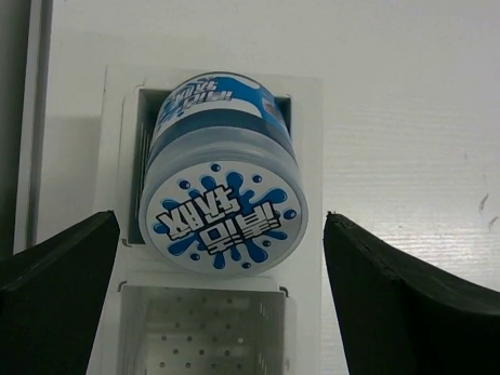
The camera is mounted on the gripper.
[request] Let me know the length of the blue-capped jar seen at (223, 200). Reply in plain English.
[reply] 3.3in.
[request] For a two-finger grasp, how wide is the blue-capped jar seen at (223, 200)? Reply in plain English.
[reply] Approximately 2.3in.
